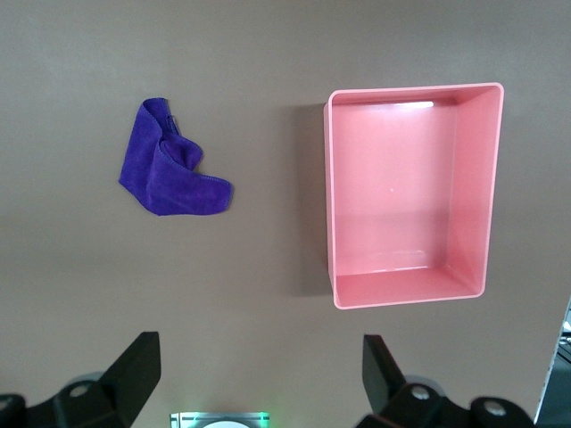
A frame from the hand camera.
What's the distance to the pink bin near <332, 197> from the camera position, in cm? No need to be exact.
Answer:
49 cm
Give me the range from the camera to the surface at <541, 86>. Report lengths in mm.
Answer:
563 mm
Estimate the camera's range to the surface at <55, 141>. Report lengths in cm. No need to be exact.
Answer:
54 cm
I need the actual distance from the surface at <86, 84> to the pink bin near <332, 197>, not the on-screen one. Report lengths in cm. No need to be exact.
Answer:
41 cm
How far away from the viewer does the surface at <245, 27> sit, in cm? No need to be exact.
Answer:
52 cm
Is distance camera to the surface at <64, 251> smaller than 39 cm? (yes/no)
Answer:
no
